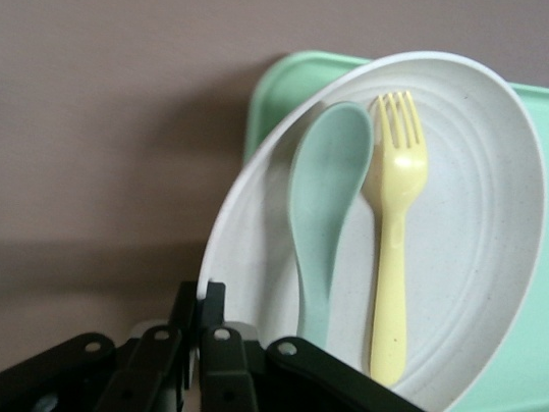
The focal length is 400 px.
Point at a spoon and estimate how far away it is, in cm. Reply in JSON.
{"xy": [330, 164], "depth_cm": 16.4}
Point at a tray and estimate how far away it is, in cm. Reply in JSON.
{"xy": [513, 383], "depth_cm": 31.3}
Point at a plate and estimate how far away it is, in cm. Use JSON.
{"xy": [475, 218], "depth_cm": 21.1}
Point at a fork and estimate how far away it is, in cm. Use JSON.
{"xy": [396, 182], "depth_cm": 18.2}
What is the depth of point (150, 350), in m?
0.11
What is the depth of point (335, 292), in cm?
19.6
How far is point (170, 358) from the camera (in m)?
0.11
